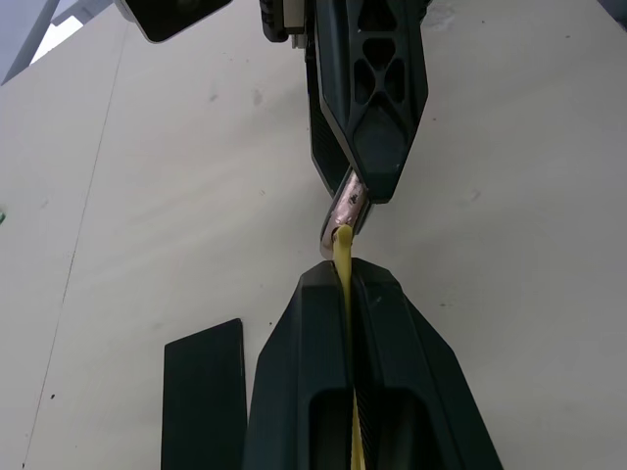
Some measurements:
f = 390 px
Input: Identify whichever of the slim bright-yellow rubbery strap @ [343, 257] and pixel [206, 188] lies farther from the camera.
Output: pixel [206, 188]
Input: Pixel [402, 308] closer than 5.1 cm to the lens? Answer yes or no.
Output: no
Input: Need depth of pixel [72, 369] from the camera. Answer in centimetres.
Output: 26.6 cm
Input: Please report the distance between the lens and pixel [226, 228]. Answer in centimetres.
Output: 25.5 cm
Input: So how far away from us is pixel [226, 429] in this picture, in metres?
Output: 0.191 m
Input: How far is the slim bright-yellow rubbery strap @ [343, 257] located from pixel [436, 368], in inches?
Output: 1.3 in
